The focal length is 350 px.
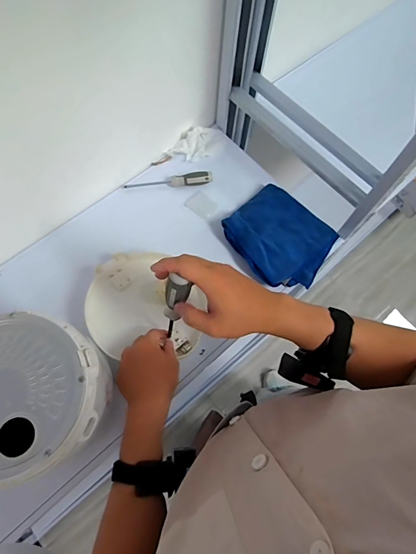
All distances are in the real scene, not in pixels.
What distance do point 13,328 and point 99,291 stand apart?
0.188 meters

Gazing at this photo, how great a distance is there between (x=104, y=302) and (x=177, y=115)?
44.4 cm

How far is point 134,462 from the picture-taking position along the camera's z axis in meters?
0.433

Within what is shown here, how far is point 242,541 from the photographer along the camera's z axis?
257 mm

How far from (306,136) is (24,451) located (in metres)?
0.725

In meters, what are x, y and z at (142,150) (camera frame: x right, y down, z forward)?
(-0.148, -0.286, 0.792)

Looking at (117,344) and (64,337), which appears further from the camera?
(117,344)

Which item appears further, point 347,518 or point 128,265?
point 128,265

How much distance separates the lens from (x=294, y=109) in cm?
75.1

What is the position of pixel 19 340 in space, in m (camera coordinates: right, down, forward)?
(-0.237, 0.080, 0.442)

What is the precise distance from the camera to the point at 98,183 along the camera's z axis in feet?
2.586

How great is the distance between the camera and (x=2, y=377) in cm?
43.0

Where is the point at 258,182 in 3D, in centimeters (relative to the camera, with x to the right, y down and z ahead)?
(11.4, -21.3, 79.0)

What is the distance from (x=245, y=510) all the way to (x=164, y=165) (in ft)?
2.279

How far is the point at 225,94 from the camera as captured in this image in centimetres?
76.7

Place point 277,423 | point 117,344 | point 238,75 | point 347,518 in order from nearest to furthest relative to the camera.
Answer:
point 347,518, point 277,423, point 117,344, point 238,75

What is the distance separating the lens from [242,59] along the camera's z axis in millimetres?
713

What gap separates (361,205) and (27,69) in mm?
669

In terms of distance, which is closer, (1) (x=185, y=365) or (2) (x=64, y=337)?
(2) (x=64, y=337)

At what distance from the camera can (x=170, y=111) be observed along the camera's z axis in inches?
29.89

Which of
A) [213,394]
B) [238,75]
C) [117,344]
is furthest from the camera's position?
[213,394]

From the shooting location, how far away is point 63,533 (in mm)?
1414

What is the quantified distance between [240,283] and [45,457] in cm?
30.0
